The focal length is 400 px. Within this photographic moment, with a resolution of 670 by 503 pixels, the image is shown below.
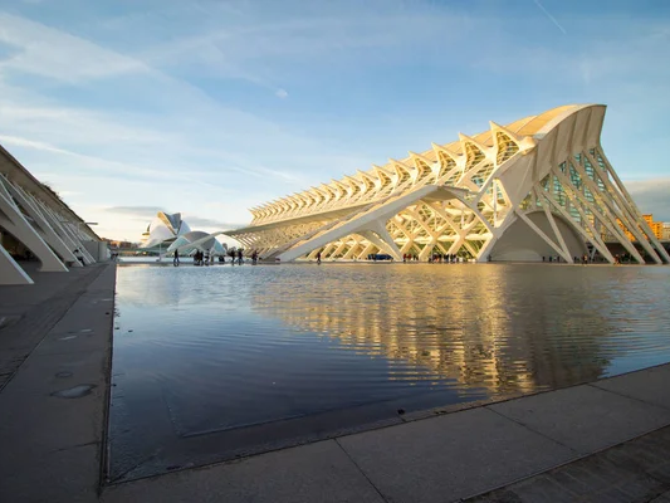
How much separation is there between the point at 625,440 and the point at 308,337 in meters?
3.04

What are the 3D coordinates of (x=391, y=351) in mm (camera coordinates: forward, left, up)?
(3938, -553, -977)

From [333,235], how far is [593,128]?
33081 mm

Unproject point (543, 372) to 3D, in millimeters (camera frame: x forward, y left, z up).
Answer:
(3282, -1693, -985)

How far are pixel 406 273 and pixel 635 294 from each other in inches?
400

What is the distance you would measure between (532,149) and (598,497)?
39318mm

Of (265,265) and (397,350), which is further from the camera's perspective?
(265,265)

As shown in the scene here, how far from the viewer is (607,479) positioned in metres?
1.67

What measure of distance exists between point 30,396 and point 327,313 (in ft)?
13.9

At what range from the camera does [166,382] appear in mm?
2928

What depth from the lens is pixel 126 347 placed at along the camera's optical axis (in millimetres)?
3947

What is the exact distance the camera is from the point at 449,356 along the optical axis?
3765mm

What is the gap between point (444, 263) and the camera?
3780 cm

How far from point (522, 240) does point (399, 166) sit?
1688cm

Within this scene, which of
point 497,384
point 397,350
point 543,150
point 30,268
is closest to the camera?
point 497,384

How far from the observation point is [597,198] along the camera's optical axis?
42772mm

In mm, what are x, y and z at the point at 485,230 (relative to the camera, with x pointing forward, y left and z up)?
(41169, -15374, 2104)

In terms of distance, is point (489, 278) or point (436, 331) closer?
point (436, 331)

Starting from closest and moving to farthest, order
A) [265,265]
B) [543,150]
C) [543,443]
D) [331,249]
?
[543,443] → [265,265] → [543,150] → [331,249]

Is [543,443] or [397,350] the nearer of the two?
[543,443]

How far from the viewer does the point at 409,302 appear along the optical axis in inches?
308

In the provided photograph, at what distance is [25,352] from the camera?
3335mm

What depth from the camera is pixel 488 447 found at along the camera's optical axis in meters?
1.88
